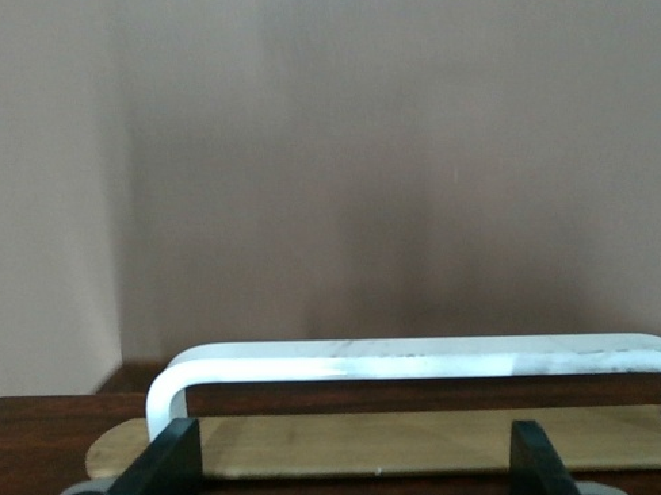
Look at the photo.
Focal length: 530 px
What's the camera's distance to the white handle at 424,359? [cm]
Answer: 15.9
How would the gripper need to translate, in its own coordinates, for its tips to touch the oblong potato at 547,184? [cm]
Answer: Not in frame.
